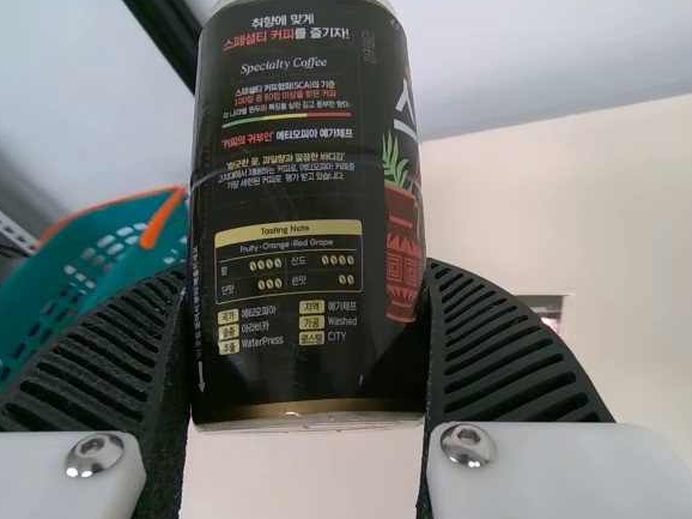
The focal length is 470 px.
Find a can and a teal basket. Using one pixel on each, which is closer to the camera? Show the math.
Can: at (307, 240), depth ≈ 9.7 cm
Teal basket: at (115, 243), depth ≈ 73.0 cm
Comparison: 9.7 < 73.0
Answer: can
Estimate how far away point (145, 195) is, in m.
0.66
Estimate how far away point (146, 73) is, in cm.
63.9
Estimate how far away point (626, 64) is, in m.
0.42
